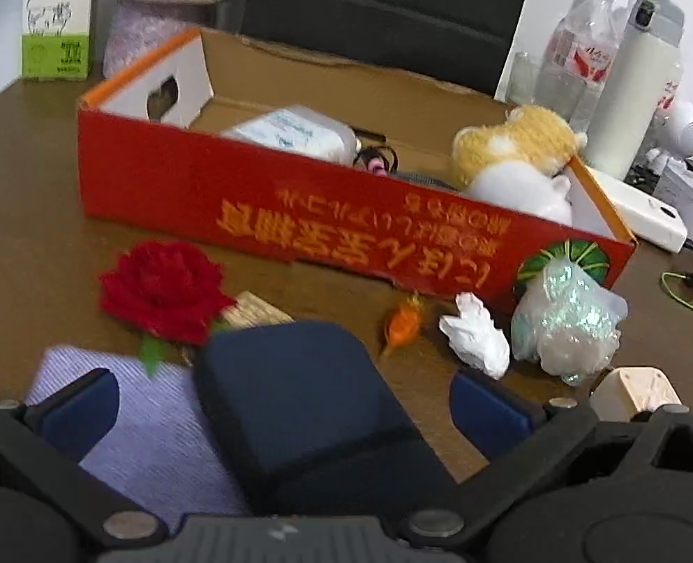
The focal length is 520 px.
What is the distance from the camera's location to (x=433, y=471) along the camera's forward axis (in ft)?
0.553

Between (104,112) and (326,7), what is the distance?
0.269m

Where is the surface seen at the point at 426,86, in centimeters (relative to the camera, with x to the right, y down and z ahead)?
(7.5, -17.5, 44.5)

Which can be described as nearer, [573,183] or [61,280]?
[61,280]

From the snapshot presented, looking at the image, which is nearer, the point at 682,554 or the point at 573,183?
the point at 682,554

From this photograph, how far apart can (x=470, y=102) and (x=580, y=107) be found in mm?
187

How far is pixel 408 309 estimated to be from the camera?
26.8cm

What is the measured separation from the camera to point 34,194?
0.287 meters

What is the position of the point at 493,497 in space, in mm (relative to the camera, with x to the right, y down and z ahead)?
(22, 32, 70)

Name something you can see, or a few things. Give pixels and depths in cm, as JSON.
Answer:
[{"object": "small orange toy", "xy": [403, 325], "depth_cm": 26.2}, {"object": "dark blue case", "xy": [312, 412], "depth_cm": 17.3}, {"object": "plastic pack", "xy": [291, 129], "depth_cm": 33.9}, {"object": "red cardboard box", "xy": [291, 210], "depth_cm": 27.1}, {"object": "shiny plastic bag", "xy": [570, 321], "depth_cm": 24.5}, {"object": "plush toy", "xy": [520, 154], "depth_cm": 36.0}]

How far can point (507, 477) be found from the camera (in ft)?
0.246

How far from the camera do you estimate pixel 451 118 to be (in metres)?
0.463

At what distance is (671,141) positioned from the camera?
0.608 meters

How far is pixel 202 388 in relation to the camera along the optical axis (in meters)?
0.186

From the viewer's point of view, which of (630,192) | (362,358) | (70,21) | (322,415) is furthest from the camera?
(630,192)

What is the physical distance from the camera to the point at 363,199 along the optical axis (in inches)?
10.38

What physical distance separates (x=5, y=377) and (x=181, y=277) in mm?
92

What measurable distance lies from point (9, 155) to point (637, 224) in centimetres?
56.0
